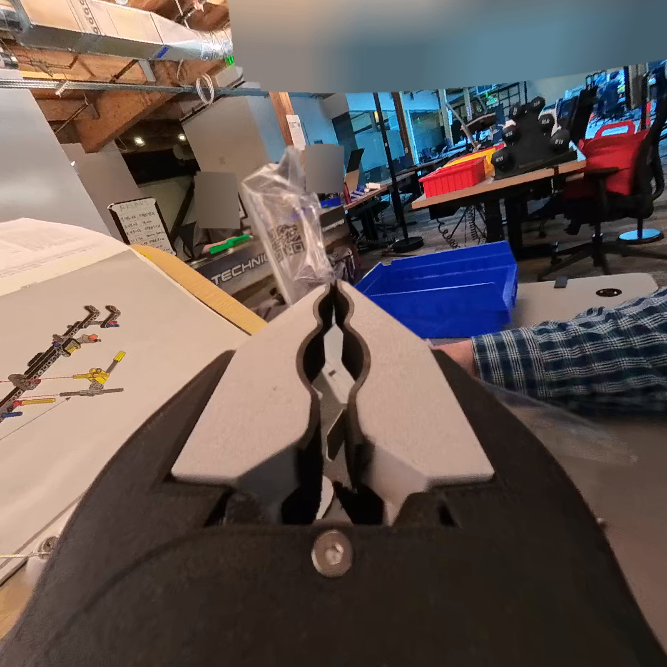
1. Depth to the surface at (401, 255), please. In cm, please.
390.6 centimeters
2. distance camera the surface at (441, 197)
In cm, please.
167.0 centimeters
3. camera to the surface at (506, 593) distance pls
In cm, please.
4.7 centimeters
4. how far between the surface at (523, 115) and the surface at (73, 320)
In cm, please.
191.4 centimeters
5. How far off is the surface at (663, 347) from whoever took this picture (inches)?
12.0 inches
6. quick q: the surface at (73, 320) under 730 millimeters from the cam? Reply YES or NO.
YES
